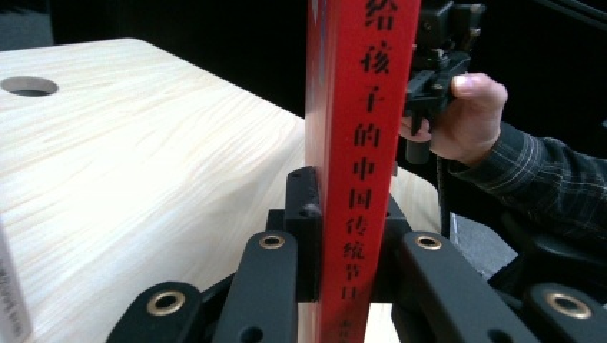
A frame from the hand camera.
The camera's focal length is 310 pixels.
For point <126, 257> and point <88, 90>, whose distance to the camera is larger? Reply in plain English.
Point <88, 90>, it's more distant.
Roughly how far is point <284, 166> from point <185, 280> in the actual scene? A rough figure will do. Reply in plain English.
It's about 200 mm.
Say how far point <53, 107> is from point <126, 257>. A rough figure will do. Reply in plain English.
That's roughly 220 mm.
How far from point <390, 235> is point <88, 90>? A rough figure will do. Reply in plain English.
Approximately 439 mm.
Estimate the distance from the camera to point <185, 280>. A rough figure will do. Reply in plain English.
Around 238 mm.
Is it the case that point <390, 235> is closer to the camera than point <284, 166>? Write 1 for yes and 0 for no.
1
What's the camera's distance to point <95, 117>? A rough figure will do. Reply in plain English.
Depth: 349 mm.
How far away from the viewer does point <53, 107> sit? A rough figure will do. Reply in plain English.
That's 338 mm.
